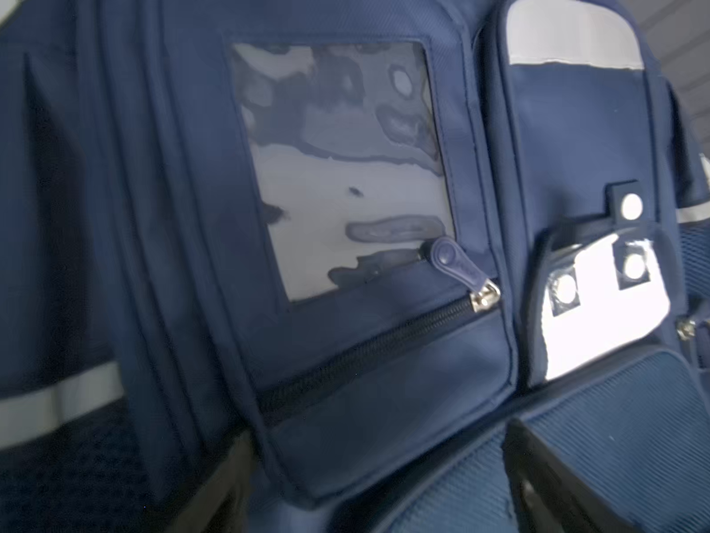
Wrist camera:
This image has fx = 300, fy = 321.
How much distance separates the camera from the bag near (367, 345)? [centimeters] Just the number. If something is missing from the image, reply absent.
11.0
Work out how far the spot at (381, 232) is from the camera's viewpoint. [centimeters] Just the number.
11.8
